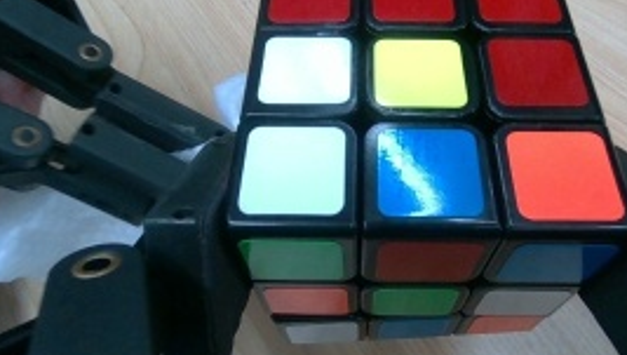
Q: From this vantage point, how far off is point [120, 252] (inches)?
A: 2.7
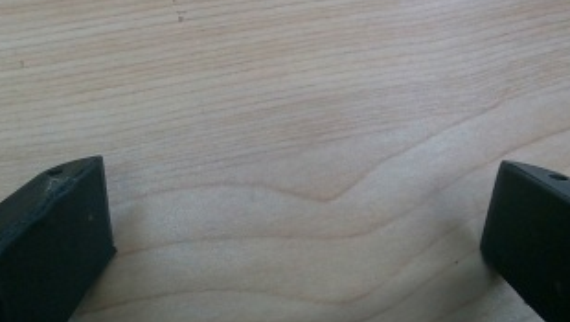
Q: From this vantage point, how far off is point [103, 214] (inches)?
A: 3.2
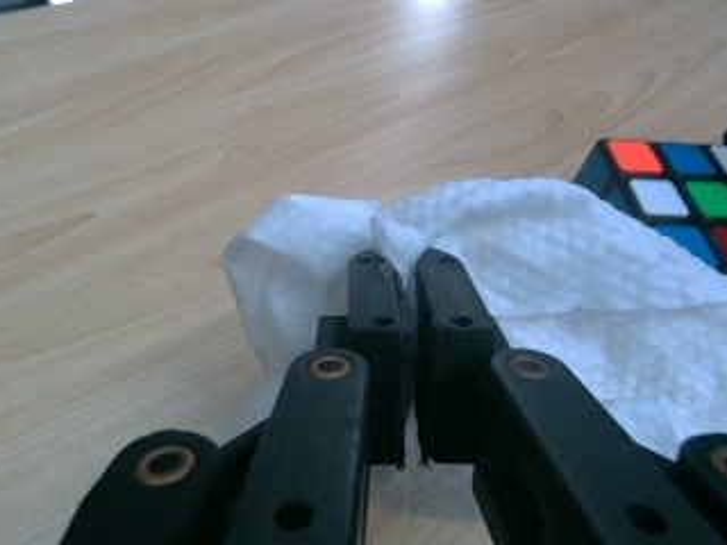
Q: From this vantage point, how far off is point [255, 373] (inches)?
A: 7.1
